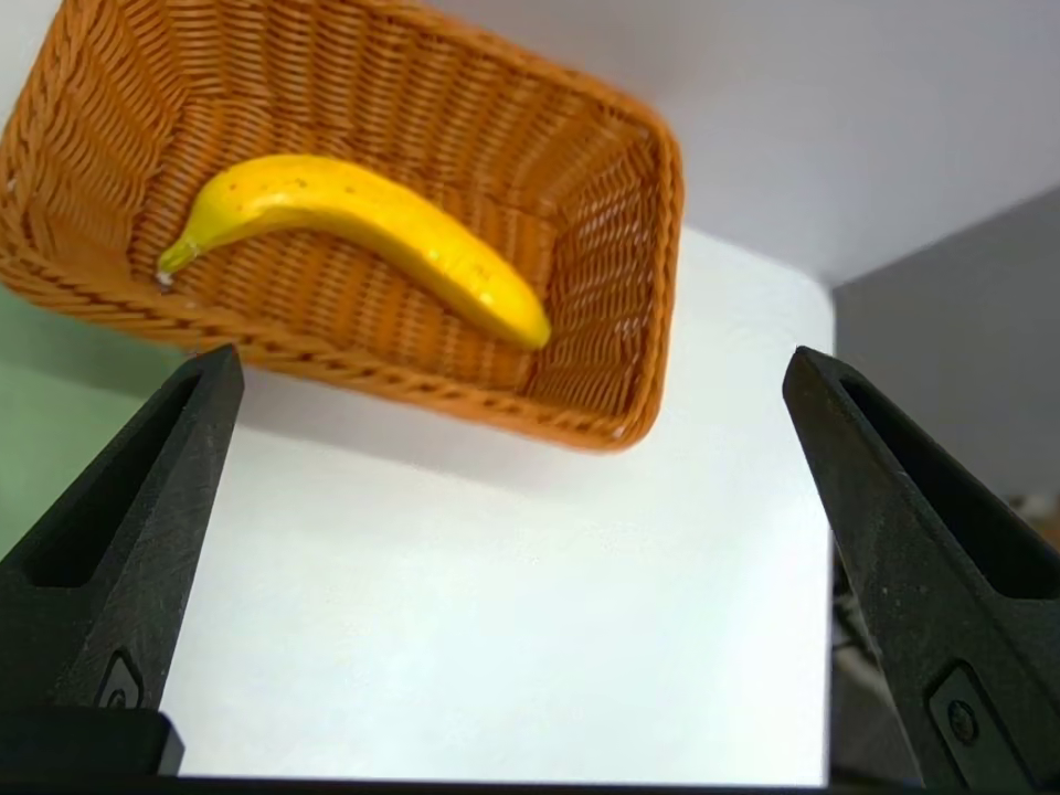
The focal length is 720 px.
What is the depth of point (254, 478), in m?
0.356
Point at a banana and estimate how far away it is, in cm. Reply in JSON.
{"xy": [284, 191], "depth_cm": 34.4}
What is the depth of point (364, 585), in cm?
36.0
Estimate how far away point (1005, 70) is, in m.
0.337
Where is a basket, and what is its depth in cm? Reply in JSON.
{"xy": [181, 86], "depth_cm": 36.6}
